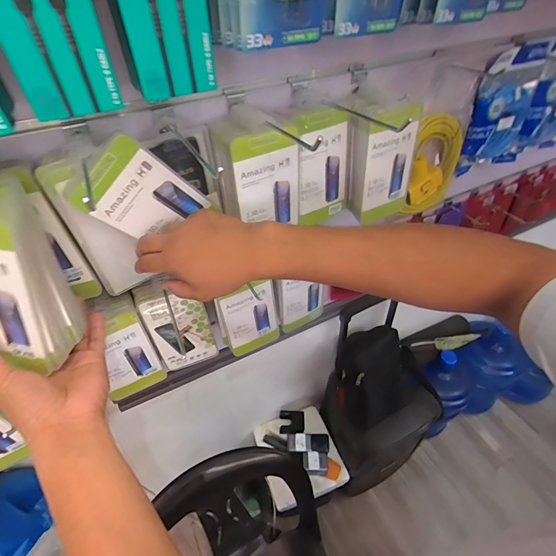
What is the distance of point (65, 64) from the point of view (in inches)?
10.69

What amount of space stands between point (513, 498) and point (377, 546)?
570mm

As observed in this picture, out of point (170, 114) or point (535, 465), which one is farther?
point (535, 465)

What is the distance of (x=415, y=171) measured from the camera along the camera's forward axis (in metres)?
0.623

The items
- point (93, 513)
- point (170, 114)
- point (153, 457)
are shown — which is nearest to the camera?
point (93, 513)

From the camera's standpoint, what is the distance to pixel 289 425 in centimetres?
107.3

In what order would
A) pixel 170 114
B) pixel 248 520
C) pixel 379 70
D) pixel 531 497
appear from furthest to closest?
pixel 531 497, pixel 248 520, pixel 379 70, pixel 170 114

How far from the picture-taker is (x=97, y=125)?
37.4 centimetres

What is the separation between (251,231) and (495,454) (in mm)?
1585

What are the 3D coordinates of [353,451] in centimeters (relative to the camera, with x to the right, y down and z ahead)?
(22.4, 51.3, 99.4)

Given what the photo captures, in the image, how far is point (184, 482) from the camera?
0.641 m

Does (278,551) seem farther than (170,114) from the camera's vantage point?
Yes

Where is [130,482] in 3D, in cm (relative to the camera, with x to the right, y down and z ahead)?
(-13.2, 18.3, 30.2)

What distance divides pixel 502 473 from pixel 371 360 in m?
0.913

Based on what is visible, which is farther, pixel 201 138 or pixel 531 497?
pixel 531 497

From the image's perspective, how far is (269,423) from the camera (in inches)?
44.50

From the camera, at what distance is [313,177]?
0.478 m

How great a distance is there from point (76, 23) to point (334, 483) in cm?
117.2

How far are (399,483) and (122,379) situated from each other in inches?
47.41

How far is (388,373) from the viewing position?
3.180ft

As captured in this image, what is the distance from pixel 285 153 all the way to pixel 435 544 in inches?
55.44

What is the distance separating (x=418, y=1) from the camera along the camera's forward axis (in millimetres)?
390

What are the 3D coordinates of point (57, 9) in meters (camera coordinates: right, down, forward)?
(-0.164, -0.200, 0.249)
